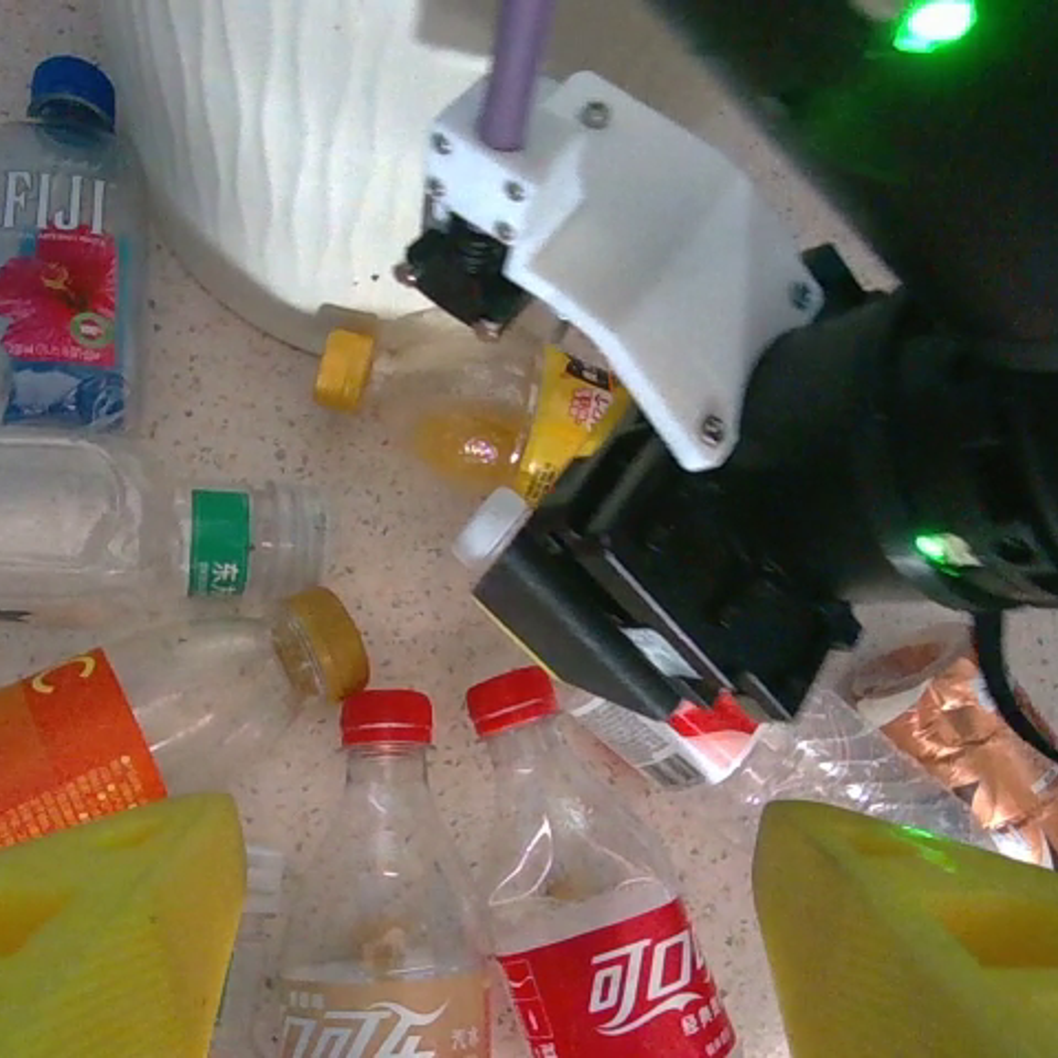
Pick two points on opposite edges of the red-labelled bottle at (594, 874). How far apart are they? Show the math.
Real size ≈ 6.1 cm
Edges: (490, 916), (663, 848)
Size in the image = √((663 - 490)² + (916 - 848)²) = 186 px
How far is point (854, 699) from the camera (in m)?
0.355
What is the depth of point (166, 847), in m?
0.076
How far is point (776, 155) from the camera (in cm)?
44.6
